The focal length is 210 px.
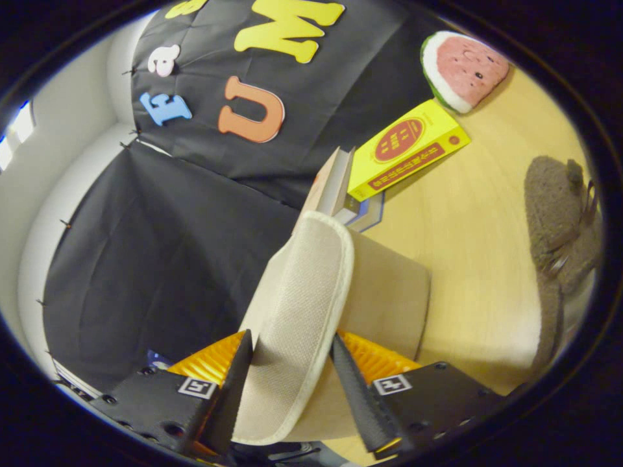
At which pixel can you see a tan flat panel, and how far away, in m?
(392,299), 0.170 m

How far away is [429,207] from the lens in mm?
291

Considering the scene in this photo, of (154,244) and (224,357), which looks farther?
(154,244)

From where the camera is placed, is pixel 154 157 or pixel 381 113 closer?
pixel 381 113

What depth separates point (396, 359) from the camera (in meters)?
0.084

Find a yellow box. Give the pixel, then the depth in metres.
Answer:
(407, 150), 0.313 metres

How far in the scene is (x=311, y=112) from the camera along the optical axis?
64.7cm

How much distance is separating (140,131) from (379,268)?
6.074ft

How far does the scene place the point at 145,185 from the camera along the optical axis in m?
1.014

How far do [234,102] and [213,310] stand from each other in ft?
3.915

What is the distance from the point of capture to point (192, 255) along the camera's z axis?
101.1 cm

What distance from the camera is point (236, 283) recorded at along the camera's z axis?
1.037 meters

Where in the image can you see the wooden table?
(470, 220)

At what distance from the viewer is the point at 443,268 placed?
0.214 meters

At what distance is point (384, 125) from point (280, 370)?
0.768 meters

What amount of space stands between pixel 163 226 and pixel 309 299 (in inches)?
48.22

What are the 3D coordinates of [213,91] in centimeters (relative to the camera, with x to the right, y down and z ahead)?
(-42.2, -75.0, 64.8)

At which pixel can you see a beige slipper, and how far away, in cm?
(301,305), 12.6 cm

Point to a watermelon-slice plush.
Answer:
(464, 71)

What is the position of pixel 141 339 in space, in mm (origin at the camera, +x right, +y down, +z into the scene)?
(-948, 694, 716)

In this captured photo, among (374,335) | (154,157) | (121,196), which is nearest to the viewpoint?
(374,335)

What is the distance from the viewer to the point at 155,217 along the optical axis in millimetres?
992
